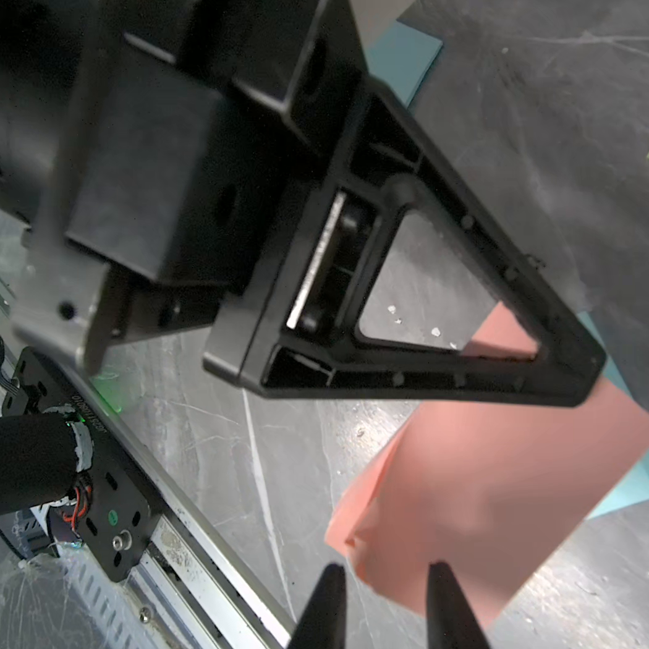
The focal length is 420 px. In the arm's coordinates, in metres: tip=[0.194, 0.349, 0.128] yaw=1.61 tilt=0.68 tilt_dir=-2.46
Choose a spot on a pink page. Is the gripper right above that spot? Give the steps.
Pink page: pixel (485, 481)
Going straight down, the gripper lands at: (398, 565)
Offset right in the picture ≈ 0.020 m
Offset up in the picture ≈ 0.020 m
Picture right, in the arm's axes = (cos(yaw), sin(yaw)) = (cos(1.61), sin(1.61)) = (-0.039, 0.999)
Picture up, in the arm's axes = (-sin(yaw), cos(yaw)) = (-0.999, -0.039)
Move = offset right × picture right + offset up × picture up = 0.020 × (-0.039, 0.999) + 0.020 × (-0.999, -0.039) = (-0.021, 0.019) m
New position = tip + move = (0.194, 0.349) + (-0.021, 0.019) = (0.173, 0.368) m
Distance to move = √((-0.021)² + 0.019²) = 0.028 m
Lined up (within 0.02 m)? 0.028 ≥ 0.02, so no
